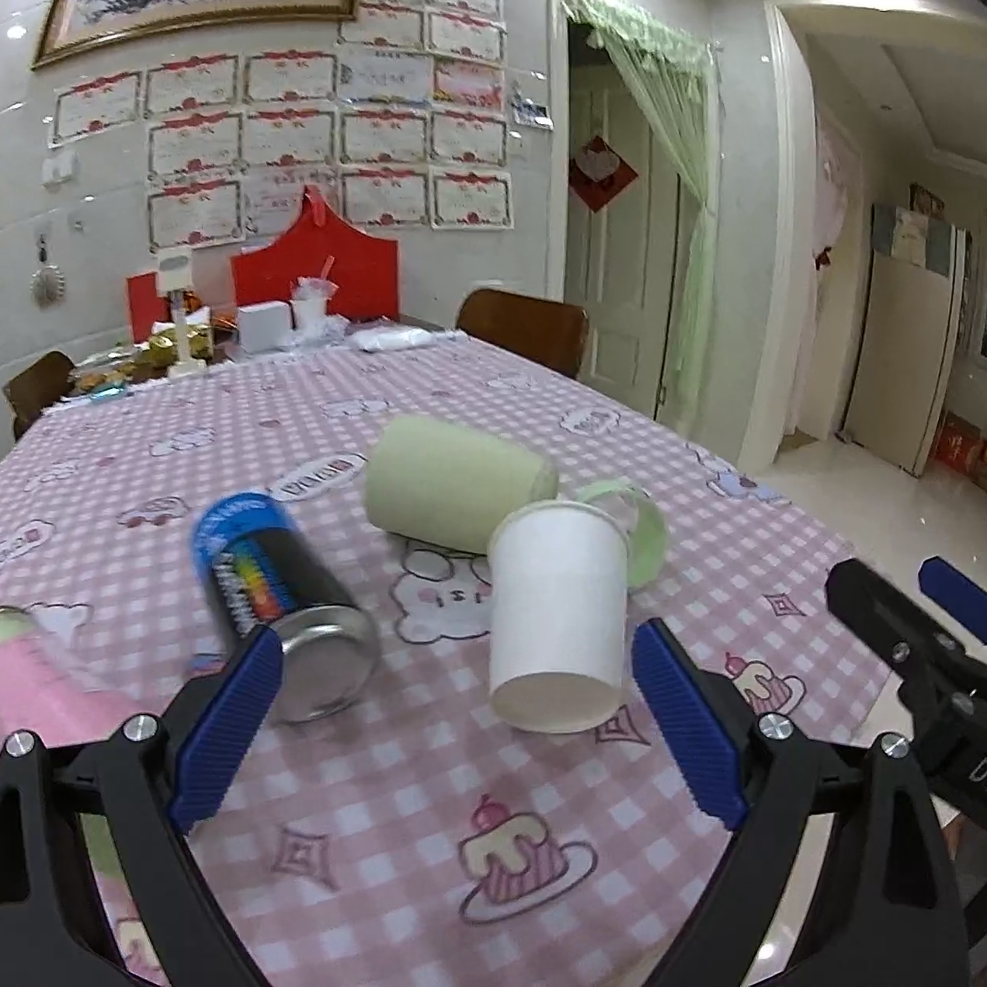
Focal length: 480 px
[INFO] the white paper cup near (561, 554) range from camera: 20 centimeters.
[INFO] the white paper cup near (561, 554) width (real): 6 centimeters.
